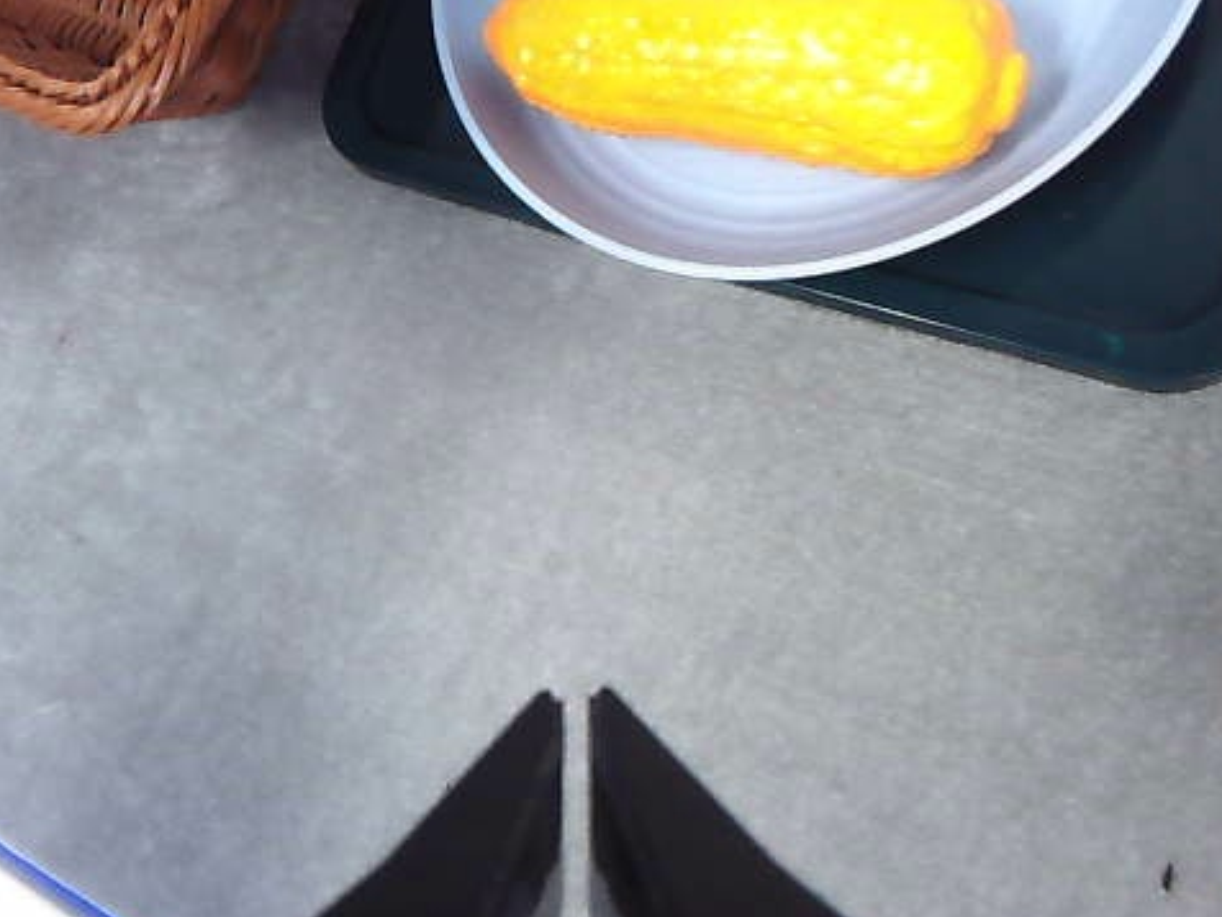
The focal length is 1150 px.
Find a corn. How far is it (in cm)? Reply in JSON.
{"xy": [866, 65], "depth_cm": 25.8}
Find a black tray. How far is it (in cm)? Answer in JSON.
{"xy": [1146, 270], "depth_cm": 27.0}
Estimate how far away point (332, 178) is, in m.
0.36
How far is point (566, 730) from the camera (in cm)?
10.8
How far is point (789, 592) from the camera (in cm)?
28.6
